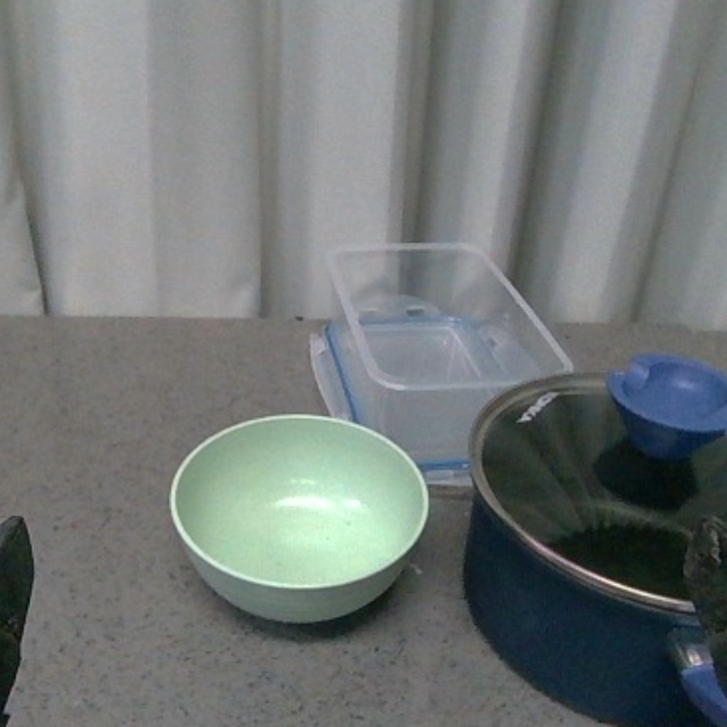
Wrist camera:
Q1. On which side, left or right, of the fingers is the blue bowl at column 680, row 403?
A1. Right.

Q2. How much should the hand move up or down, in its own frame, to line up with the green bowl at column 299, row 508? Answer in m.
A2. Down by 0.245 m.

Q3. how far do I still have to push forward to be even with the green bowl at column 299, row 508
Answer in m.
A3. 0.290 m.

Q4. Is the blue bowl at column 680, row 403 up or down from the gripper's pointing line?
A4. Down.

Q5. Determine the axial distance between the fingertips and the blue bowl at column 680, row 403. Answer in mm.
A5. 224 mm.

